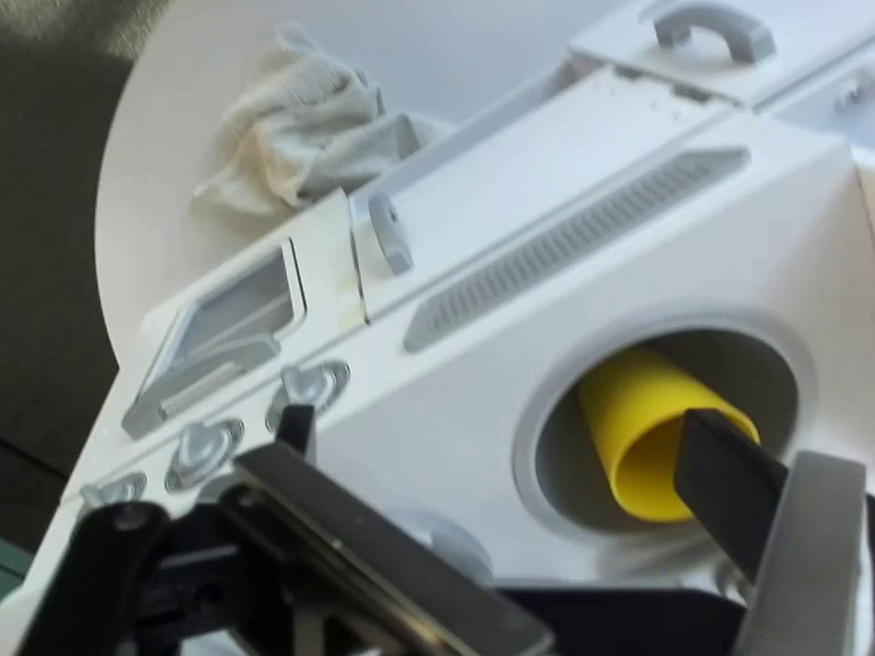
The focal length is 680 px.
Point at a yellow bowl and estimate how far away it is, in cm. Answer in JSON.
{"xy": [631, 407], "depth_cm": 34.2}
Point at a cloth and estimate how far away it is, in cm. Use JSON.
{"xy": [322, 121], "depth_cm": 67.1}
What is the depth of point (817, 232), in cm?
30.9
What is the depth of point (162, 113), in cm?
67.8
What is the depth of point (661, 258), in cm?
30.8
